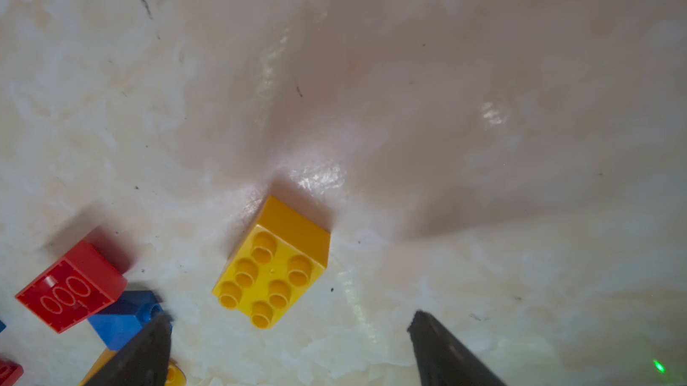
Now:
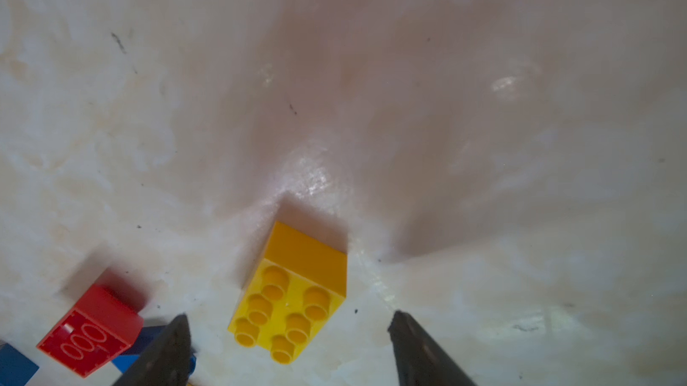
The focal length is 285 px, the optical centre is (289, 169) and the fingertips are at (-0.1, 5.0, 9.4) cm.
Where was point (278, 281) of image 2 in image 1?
[267, 245]
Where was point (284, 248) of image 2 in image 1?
[275, 217]
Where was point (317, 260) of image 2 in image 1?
[304, 233]
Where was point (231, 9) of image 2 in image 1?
out of view
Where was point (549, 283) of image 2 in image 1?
[503, 277]
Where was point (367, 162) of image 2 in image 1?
[359, 148]
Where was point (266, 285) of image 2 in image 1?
[256, 248]
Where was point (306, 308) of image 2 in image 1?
[290, 274]
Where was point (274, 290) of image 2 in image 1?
[262, 254]
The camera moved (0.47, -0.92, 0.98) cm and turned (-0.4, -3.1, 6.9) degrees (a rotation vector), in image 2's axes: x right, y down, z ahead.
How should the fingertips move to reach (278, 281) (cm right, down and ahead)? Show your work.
In image 1: (267, 245)
Lens distortion: small
Corrected for the turn = (267, 245) rotated by (0.4, 3.1, -6.9) degrees = (292, 244)
Parallax in y = 244 - 281 = -37 px
Pixels from centre = 244 - 169 = 75 px
Depth = (focal length * move down - pixels from centre * move ahead) / parallax = (285 * (-0.92) - 75 * 0.98) / (-37) = (-262.2 - 73.5) / (-37) = -335.7 / (-37) = 9.1 cm
Right of the camera ~ -0.4 cm
Down from the camera ~ 3.3 cm
Offset = (right, down, depth) - fingertips = (-0.4, 3.3, 9.1) - (-0.1, 5.0, 9.4) = (-0.3, -1.7, -0.3) cm
Between the fingers? maybe
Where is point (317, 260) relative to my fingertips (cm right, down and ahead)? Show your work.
In image 1: (304, 233)
Lens distortion: small
Corrected for the turn = (304, 233) rotated by (0.4, 3.1, -6.9) degrees = (327, 228)
Parallax in y = 228 - 260 = -32 px
Pixels from centre = 228 - 169 = 59 px
Depth = (focal length * move down - pixels from centre * move ahead) / parallax = (285 * (-0.92) - 59 * 0.98) / (-32) = (-262.2 - 57.82) / (-32) = -320.02 / (-32) = 10.0 cm
Right of the camera ~ 1.0 cm
Down from the camera ~ 3.0 cm
Offset = (right, down, depth) - fingertips = (1.0, 3.0, 10.0) - (-0.1, 5.0, 9.4) = (1.1, -2.0, 0.6) cm
Between the fingers? maybe
